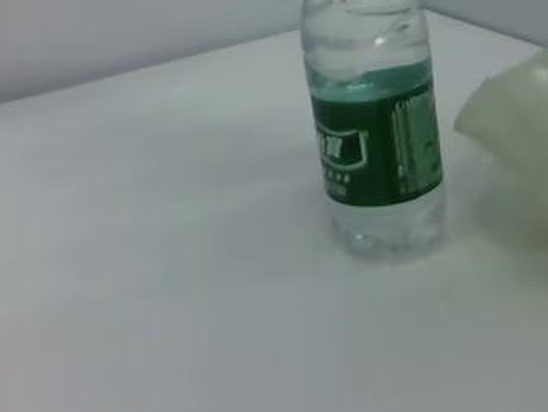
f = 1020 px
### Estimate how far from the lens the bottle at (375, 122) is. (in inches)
17.8 inches

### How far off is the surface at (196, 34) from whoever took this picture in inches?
36.2 inches

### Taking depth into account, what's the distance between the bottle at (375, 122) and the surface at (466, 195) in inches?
5.0 inches

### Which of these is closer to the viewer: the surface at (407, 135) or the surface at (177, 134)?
the surface at (407, 135)

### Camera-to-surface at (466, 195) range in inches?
21.9 inches

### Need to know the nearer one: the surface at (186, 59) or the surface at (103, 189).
the surface at (103, 189)

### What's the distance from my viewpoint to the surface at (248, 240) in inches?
21.6 inches

